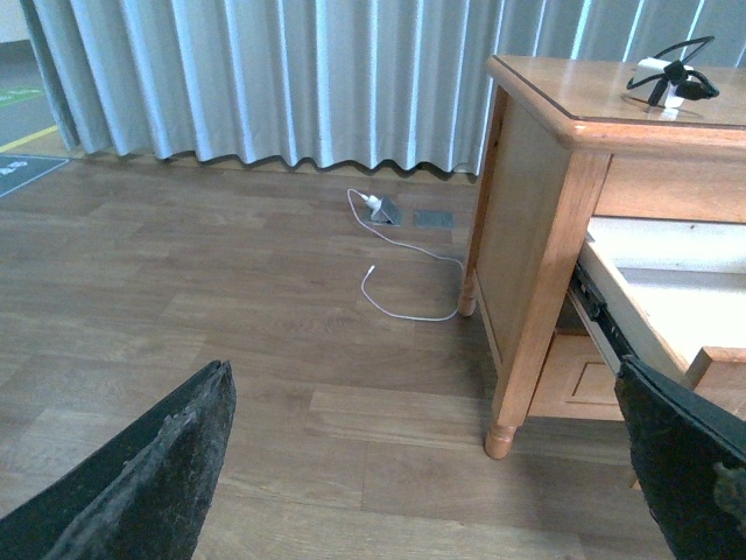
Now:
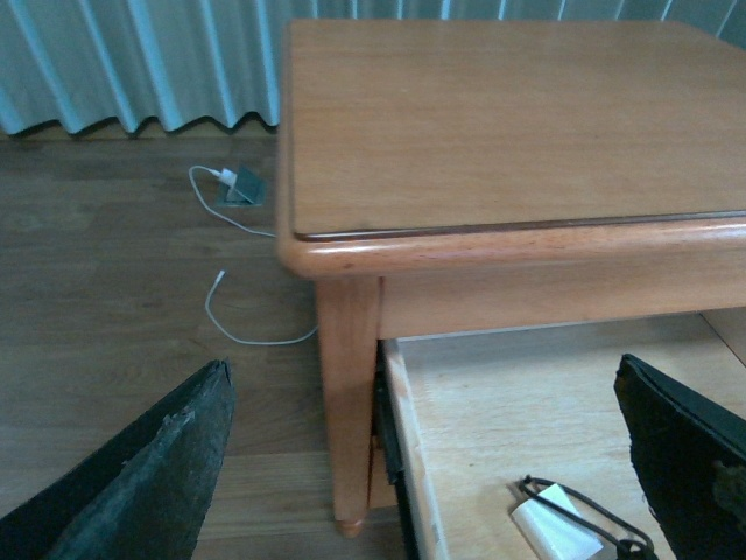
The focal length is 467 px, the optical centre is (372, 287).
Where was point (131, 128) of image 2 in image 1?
[292, 164]
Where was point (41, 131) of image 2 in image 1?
[222, 161]
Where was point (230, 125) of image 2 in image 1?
[371, 166]
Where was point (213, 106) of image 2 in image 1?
[360, 151]
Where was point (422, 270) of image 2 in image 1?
[643, 148]
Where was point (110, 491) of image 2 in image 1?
on the gripper
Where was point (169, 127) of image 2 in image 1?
[323, 165]
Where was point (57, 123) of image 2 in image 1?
[235, 156]
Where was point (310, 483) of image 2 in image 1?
[458, 417]
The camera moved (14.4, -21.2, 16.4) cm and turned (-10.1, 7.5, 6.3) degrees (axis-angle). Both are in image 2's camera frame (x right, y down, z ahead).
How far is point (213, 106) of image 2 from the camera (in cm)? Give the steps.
Same point in image 1: (360, 151)
Lens distortion: small
Without the rotation = (360, 151) rotated by (10.1, -7.5, -6.3) degrees = (274, 59)
Disparity in x = 274 - 213 = 61 px
Pixels from centre = 274 - 372 = -98 px
Depth = (focal length * move right - pixels from centre * move ahead) / disparity = (467 * 14.4 - (-98) * 16.4) / 61 = (6724.8 - (-1607.2)) / 61 = 8332 / 61 = 136.6 cm
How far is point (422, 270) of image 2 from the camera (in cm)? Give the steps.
Same point in image 1: (643, 148)
Lens distortion: small
Without the rotation = (643, 148) rotated by (10.1, -7.5, -6.3) degrees = (562, 38)
Disparity in y = 38 - 270 = -232 px
Pixels from centre = 38 - 287 = -249 px
Depth = (focal length * move down - pixels from centre * move ahead) / disparity = (467 * (-21.2) - (-249) * 16.4) / (-232) = (-9900.4 - (-4083.6)) / (-232) = -5816.8 / (-232) = 25.1 cm
